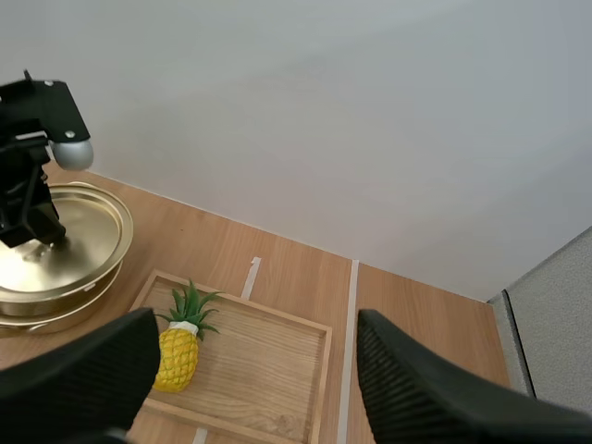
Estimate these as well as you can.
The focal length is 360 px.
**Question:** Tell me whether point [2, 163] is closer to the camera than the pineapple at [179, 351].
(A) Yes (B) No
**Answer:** (A)

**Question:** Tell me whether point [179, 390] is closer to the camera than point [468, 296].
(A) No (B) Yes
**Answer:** (B)

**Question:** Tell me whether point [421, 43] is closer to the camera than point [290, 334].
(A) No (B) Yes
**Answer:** (B)

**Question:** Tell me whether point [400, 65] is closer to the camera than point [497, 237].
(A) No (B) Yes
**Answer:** (B)

